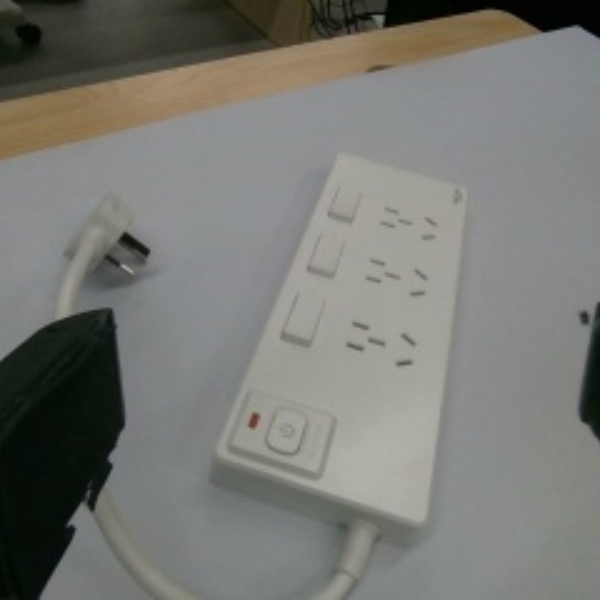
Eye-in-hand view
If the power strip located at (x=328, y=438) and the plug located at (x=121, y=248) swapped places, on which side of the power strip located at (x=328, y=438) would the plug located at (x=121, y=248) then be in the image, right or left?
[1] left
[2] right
2
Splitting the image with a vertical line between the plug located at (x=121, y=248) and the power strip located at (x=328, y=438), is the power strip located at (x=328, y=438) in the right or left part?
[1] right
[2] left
1
